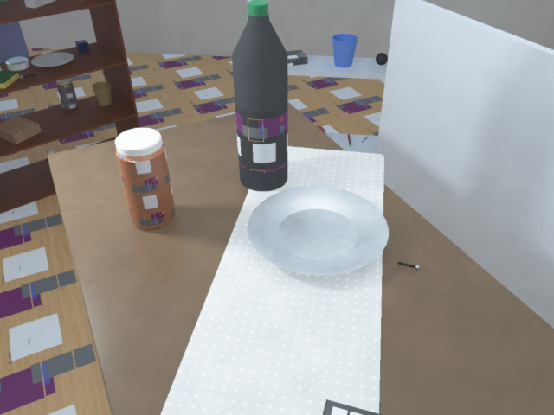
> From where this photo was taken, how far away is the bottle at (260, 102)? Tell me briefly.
Looks like 79.8 cm.
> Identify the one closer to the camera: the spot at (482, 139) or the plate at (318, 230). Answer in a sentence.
The plate at (318, 230) sits closer.
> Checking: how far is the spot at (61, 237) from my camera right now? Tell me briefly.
206.8 cm or so.
